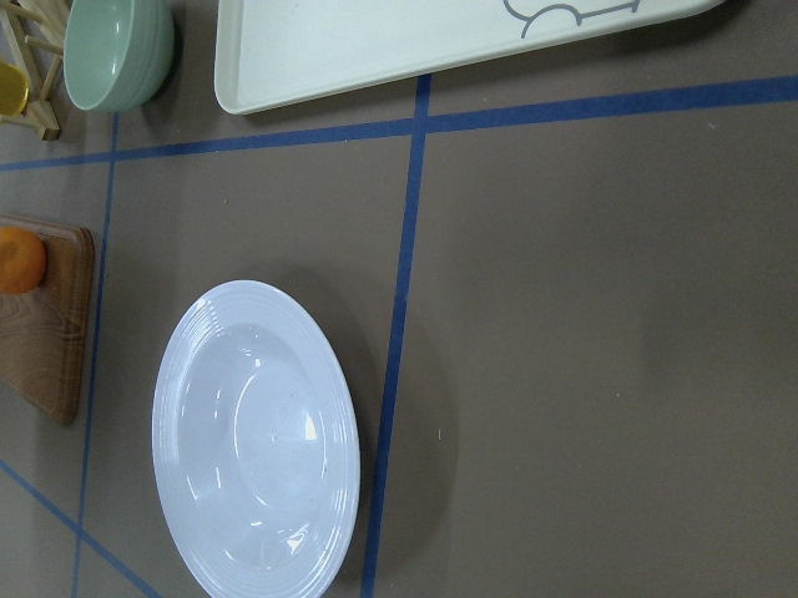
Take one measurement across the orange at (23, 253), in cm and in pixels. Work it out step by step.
Actual span ≈ 7.1 cm
Edges: (23, 229), (23, 292)
Apparent span = 292 - 229 = 63 px
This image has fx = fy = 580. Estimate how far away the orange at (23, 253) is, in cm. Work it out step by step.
Distance = focal length · actual span / apparent span = 580 · 7.1 / 63 = 65.4 cm
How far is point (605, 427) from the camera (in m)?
0.268
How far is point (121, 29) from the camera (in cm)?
54.7
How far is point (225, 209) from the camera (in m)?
0.464
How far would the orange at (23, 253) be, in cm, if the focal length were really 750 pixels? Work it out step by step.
Distance = focal length · actual span / apparent span = 750 · 7.1 / 63 = 84.5 cm
